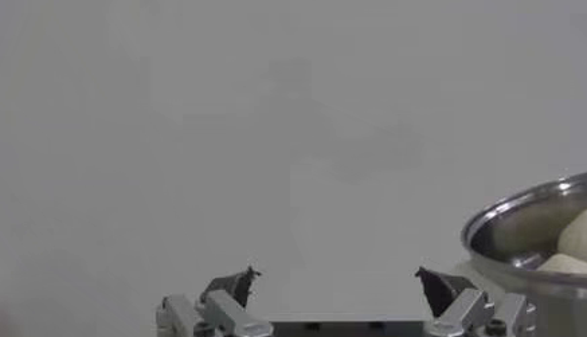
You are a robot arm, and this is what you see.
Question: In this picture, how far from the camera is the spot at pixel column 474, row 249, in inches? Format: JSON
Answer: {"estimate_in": 15.6}

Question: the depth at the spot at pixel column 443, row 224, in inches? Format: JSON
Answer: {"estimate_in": 26.1}

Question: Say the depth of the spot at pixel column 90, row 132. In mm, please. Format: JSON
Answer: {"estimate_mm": 635}

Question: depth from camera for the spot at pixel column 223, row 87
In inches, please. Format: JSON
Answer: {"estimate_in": 25.0}

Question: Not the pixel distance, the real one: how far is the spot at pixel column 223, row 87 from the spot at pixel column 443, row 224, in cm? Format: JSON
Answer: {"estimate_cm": 38.5}

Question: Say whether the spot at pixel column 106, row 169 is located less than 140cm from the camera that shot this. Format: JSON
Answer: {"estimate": true}

